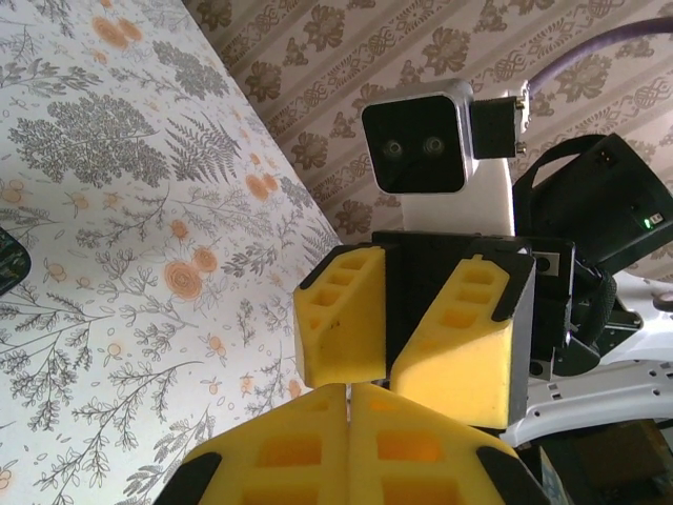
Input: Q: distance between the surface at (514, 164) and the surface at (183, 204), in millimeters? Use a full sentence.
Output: The surface at (514, 164) and the surface at (183, 204) sit about 497 millimeters from each other.
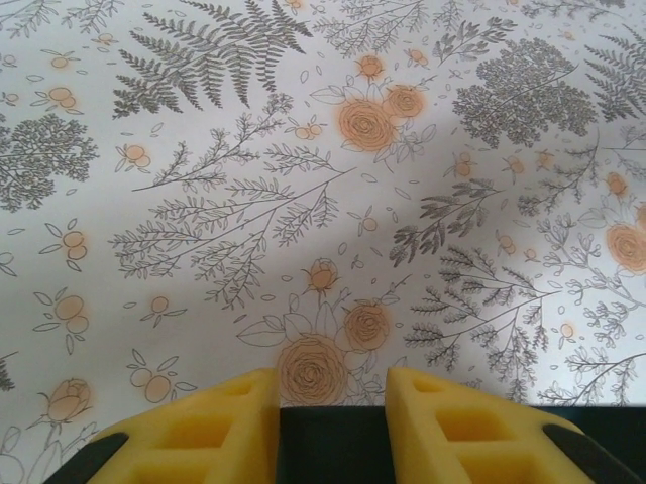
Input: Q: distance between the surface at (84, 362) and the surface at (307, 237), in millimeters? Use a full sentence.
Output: The surface at (84, 362) and the surface at (307, 237) sit about 133 millimeters from each other.
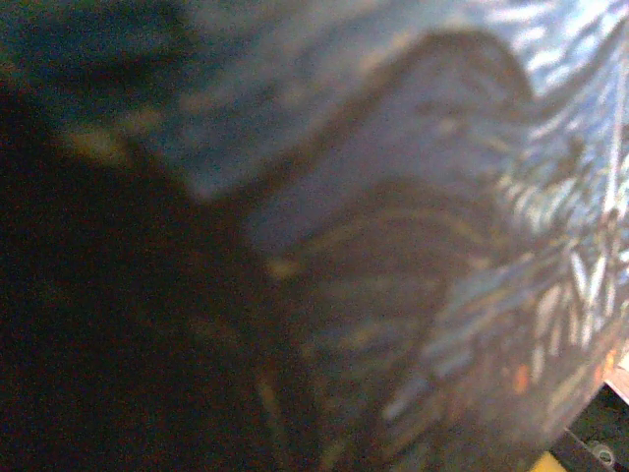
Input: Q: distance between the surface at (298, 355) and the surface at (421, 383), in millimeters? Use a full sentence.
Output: The surface at (298, 355) and the surface at (421, 383) sit about 14 millimeters from each other.
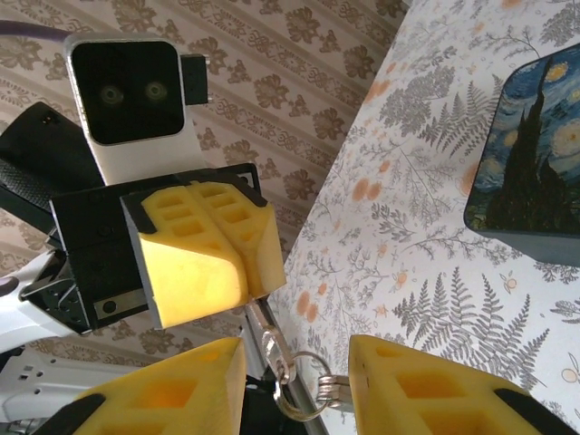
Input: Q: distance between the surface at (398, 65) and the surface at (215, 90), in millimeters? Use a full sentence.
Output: The surface at (398, 65) and the surface at (215, 90) sit about 336 millimeters from each other.
